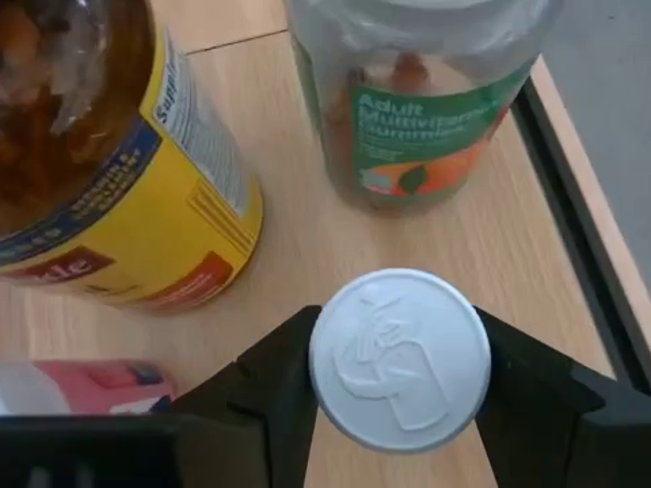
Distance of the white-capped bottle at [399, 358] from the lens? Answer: 8.0 centimeters
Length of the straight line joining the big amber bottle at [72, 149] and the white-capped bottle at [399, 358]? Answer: 6.7 centimeters
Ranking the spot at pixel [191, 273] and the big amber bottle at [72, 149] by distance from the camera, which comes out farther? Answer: the spot at pixel [191, 273]
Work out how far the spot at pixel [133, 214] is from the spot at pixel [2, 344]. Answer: 17.9 centimeters
